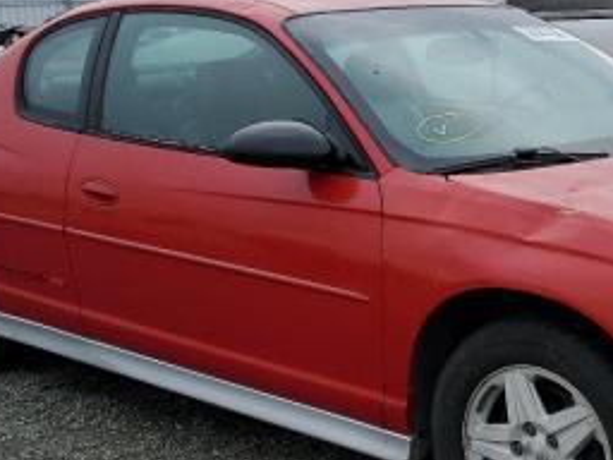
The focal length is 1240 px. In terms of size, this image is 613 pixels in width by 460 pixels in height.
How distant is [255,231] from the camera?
12.4ft

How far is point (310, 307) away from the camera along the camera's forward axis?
3.64 m

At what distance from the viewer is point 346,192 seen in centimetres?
354

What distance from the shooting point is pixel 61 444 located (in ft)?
14.5

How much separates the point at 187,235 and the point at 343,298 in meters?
0.68

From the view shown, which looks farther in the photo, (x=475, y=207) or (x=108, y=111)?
(x=108, y=111)

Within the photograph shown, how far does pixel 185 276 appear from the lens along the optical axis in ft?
13.2

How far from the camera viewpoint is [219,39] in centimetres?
419

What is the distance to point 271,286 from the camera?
374 cm

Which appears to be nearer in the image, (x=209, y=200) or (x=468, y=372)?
(x=468, y=372)

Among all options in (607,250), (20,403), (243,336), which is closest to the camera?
(607,250)

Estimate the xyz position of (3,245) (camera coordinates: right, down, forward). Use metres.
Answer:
(-1.12, 0.06, 4.82)

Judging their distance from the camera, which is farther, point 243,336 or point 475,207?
point 243,336

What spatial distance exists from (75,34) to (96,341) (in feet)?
3.77

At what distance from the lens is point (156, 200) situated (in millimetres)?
4114

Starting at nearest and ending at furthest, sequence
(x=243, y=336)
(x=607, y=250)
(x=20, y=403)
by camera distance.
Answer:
(x=607, y=250), (x=243, y=336), (x=20, y=403)

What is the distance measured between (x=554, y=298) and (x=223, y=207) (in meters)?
1.25

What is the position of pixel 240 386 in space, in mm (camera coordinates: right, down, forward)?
(-205, 496, 3951)

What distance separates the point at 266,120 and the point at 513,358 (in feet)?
3.98

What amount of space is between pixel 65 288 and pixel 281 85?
122 cm

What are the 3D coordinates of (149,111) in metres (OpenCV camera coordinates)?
(-0.52, -0.40, 4.33)

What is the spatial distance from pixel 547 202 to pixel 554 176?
0.74ft

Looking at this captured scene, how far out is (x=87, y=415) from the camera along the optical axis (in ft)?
15.4
